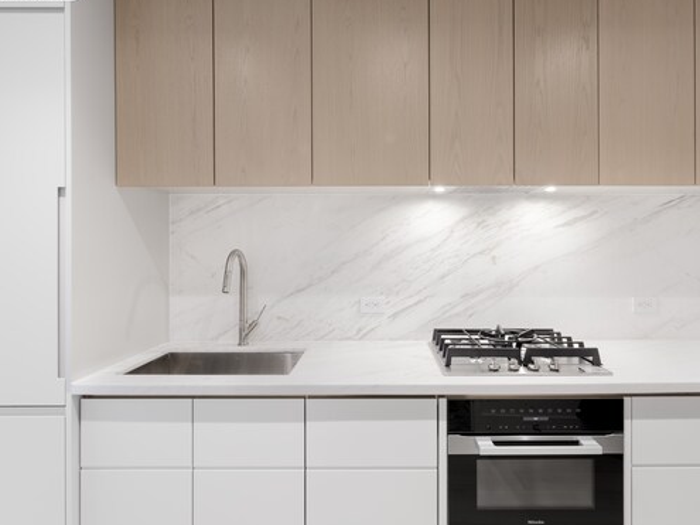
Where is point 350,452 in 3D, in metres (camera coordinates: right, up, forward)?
(0.00, -0.60, 1.97)

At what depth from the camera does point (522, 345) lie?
90.0 inches

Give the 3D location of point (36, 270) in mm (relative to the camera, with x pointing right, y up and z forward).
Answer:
(-975, -25, 1972)

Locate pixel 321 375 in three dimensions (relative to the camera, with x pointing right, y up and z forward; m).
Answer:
(-0.09, -0.38, 2.06)

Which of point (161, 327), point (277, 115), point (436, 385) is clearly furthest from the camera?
point (161, 327)

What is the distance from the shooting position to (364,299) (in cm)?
272

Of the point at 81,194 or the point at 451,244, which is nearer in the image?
the point at 81,194

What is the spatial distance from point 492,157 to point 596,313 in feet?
3.03

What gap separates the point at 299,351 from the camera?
2.59 metres

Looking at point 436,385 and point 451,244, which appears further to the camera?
point 451,244

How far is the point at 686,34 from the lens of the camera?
2.20 m

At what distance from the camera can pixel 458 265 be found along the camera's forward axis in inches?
106

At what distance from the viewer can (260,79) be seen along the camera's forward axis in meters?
2.29

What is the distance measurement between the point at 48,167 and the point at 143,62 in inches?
22.9

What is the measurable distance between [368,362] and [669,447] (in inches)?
40.5

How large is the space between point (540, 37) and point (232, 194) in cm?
142

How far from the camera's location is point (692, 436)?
1913mm

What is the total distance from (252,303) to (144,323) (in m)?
0.45

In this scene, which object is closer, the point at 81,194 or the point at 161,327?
the point at 81,194

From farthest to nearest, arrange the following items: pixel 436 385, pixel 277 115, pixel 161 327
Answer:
1. pixel 161 327
2. pixel 277 115
3. pixel 436 385

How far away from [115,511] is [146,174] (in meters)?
1.15

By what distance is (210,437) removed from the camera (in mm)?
1987

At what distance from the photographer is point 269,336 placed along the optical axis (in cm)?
274
